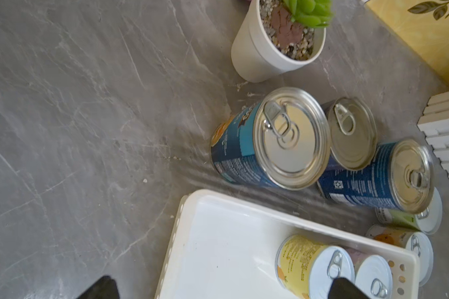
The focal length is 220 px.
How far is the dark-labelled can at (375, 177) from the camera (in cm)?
25.5
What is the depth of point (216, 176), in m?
0.288
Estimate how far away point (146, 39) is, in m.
0.264
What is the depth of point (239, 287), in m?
0.289
